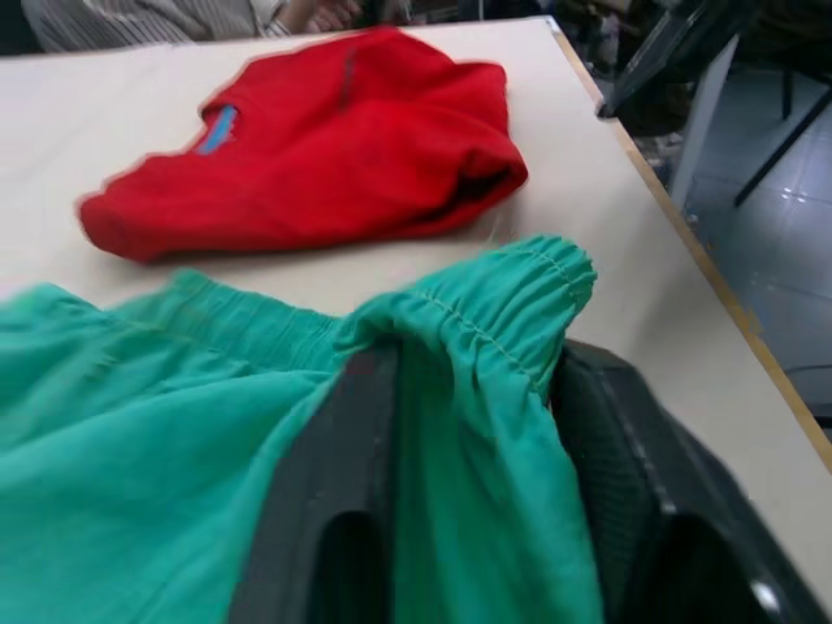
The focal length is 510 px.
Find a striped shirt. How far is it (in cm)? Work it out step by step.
Position in the image: (65, 25)
Endpoints: (31, 26), (282, 26)
Size in the image = 282 - 31 = 251 px
Physical size ≈ 38.4 cm
Depth = focal length · physical size / size in the image = 510 · 38.4 / 251 = 78.0 cm
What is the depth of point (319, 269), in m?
0.25
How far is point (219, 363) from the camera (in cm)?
14.0
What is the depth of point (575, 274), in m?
0.09
